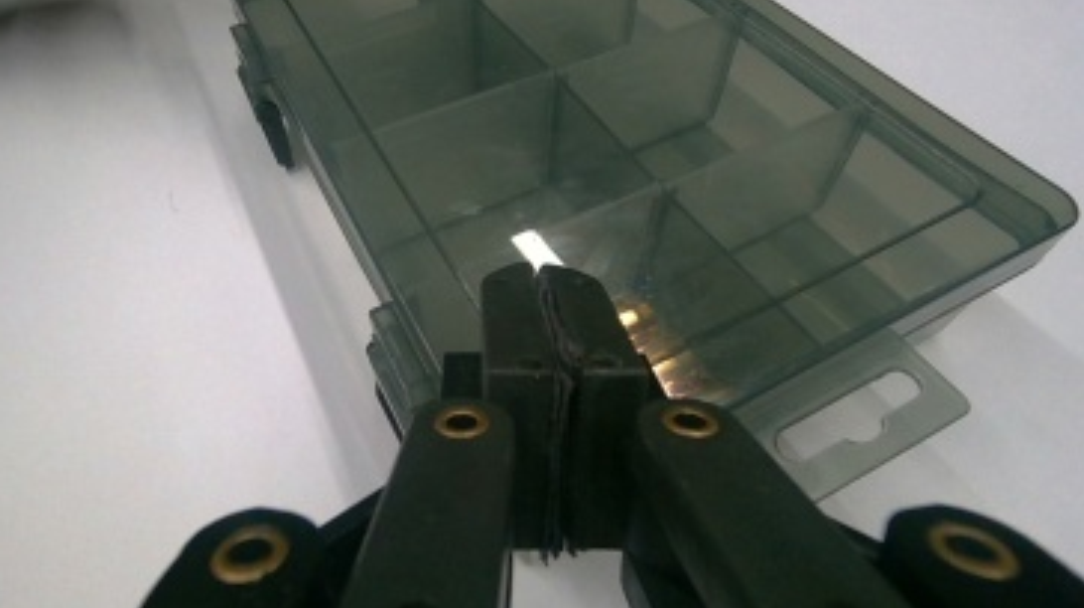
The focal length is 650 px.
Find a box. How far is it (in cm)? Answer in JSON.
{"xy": [623, 102], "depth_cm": 18.9}
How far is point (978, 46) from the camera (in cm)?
24.3
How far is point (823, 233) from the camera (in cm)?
18.3
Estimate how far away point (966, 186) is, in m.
0.144
